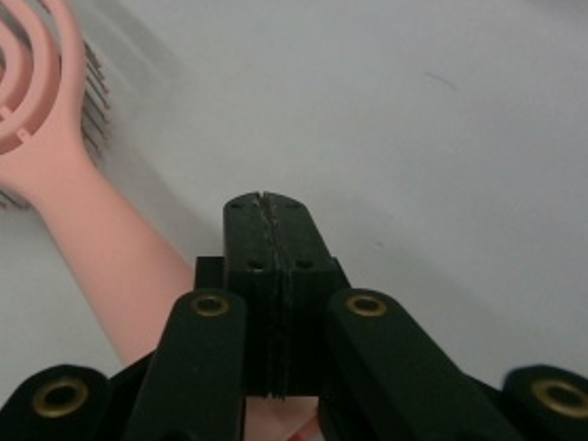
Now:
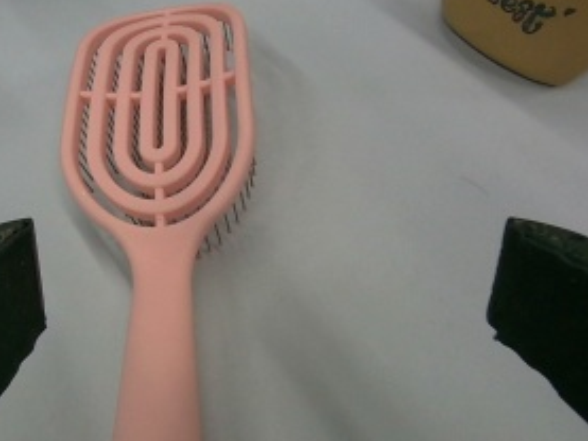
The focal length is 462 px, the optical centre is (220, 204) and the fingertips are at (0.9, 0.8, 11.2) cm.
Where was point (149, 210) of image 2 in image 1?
[5, 133]
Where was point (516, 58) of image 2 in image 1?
out of view
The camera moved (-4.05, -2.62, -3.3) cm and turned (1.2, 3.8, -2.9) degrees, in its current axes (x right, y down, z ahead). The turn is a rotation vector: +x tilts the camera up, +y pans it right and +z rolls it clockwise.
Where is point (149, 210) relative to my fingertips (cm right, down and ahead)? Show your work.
Same point in image 1: (5, 133)
Lens distortion: small
Corrected for the turn = (5, 133) rotated by (-1.2, -3.8, 2.9) degrees = (-29, 129)
Shift in x = -29 - 149 = -178 px
Pixels from centre = -29 - 220 = -249 px
Depth = (focal length × move right - pixels from centre × move ahead) / shift = (462 × (-4.05) - (-249) × (-3.3)) / (-178) = (-1871.1 - 821.7) / (-178) = -2692.8 / (-178) = 15.1 cm
Right of the camera = (x - centre x) × depth / focal length = (149 - 220) × 15.1 / 462 = -2.3 cm
Down from the camera = (y - centre y) × depth / focal length = (210 - 204) × 15.1 / 462 = 0.2 cm
Offset = (right, down, depth) - fingertips = (-2.3, 0.2, 15.1) - (0.9, 0.8, 11.2) = (-3.2, -0.6, 3.9) cm
Between the fingers? no
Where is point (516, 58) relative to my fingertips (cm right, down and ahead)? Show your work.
Same point in image 1: out of view, so can't triangulate
Estimated depth ≈ 20.5 cm
Right of the camera ≈ 13.3 cm
Down from the camera ≈ -6.6 cm
Offset = (right, down, depth) - fingertips = (13.3, -6.6, 20.5) - (0.9, 0.8, 11.2) = (12.4, -7.4, 9.3) cm
Between the fingers? no
